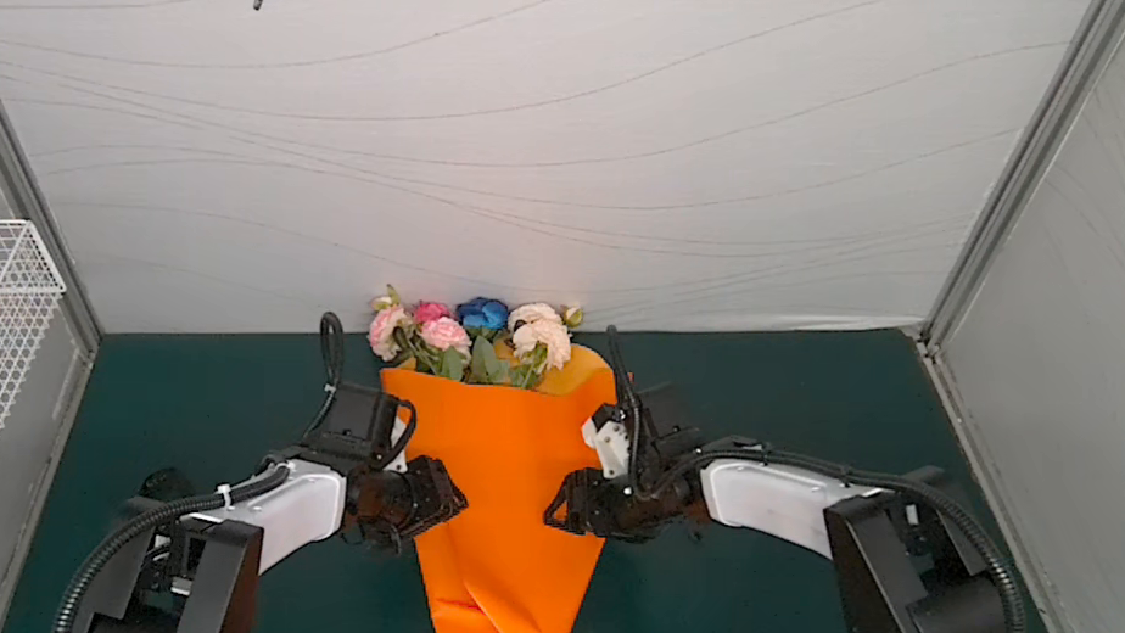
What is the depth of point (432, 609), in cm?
95.8
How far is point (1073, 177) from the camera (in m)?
1.02
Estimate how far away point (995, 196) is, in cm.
109.9
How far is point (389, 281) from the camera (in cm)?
121.2
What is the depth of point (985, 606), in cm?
57.5
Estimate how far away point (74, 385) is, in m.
1.23
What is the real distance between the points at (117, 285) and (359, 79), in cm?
46.7
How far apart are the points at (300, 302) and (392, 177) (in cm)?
23.7
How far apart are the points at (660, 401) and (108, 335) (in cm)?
79.7
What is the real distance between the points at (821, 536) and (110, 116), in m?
0.88
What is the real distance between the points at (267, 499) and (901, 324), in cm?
101.2
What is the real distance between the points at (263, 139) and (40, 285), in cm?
34.5
